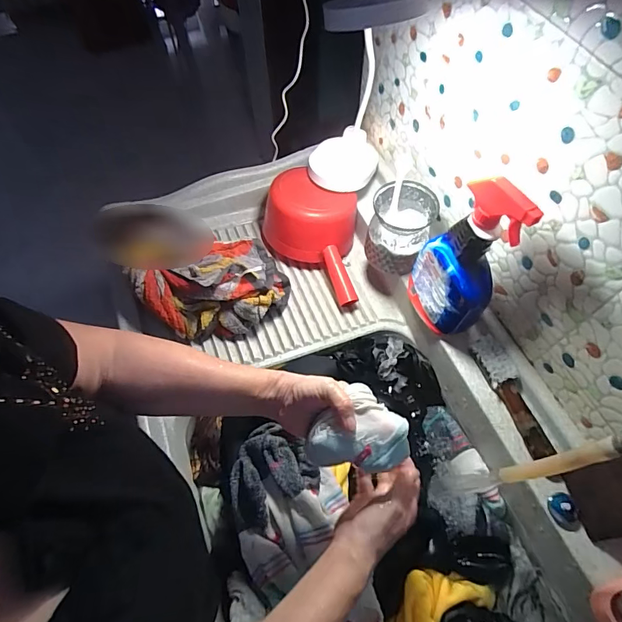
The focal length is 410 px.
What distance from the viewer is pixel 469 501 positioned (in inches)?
24.26

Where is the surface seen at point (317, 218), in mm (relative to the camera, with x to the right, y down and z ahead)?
(11, -164, 723)

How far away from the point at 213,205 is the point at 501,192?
1.858ft

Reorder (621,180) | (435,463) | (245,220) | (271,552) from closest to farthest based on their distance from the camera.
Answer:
(621,180) → (271,552) → (435,463) → (245,220)

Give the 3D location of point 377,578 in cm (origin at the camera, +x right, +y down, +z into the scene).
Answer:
(9.2, 36.8, 56.4)

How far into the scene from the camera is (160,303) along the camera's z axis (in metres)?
0.642

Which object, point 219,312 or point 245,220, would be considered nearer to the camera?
point 219,312

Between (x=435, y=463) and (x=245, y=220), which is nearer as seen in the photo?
(x=435, y=463)

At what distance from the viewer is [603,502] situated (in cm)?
49.5

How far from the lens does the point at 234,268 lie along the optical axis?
65.1 cm

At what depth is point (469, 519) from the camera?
607 millimetres

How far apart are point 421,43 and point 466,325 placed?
0.419 m

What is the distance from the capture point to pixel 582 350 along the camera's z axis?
50.4 centimetres

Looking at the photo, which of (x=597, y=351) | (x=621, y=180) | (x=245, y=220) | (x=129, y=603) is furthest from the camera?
(x=245, y=220)

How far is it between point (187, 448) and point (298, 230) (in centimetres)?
41.4

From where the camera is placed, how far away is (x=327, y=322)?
748 millimetres

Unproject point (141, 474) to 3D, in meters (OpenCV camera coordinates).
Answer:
(-0.125, 0.121, 0.302)

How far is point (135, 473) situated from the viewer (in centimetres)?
29.4

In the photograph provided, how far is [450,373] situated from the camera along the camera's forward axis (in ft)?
2.169

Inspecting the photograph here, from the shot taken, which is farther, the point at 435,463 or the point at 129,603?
the point at 435,463

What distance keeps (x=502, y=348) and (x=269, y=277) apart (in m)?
0.397

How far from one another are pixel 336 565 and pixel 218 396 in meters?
0.216

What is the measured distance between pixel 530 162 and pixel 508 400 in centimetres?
32.6
